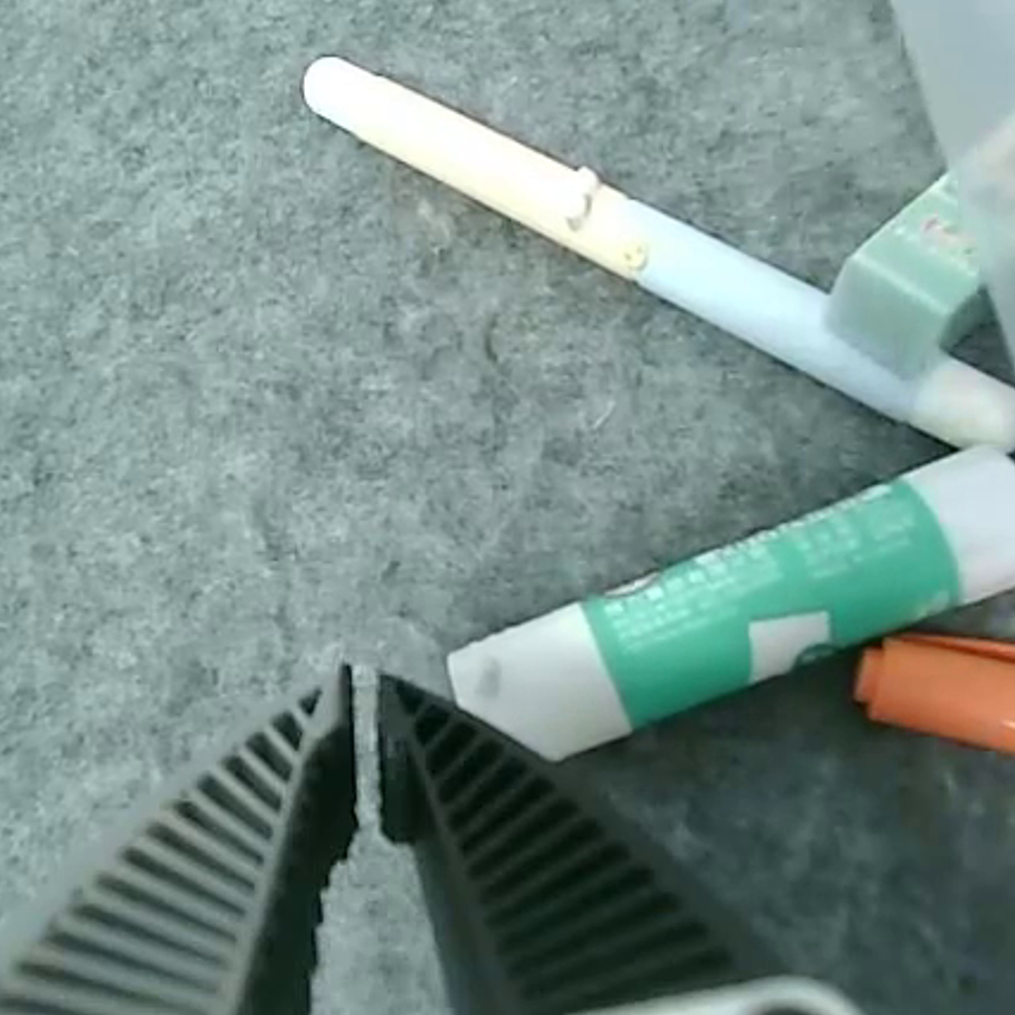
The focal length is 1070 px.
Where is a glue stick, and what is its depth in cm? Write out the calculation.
Pixel: (932, 540)
Edges: (728, 547), (776, 674)
Size in pixels = sqrt((776 - 728)^2 + (674 - 547)^2) = 136 px
Physical size: about 1.9 cm
Distance = focal length * physical size / size in pixels = 1070 * 1.9 / 136 = 14.9 cm
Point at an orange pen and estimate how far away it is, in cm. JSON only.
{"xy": [992, 695], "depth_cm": 14.4}
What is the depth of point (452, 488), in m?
0.184
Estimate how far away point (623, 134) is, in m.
0.200
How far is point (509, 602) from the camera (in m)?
0.174
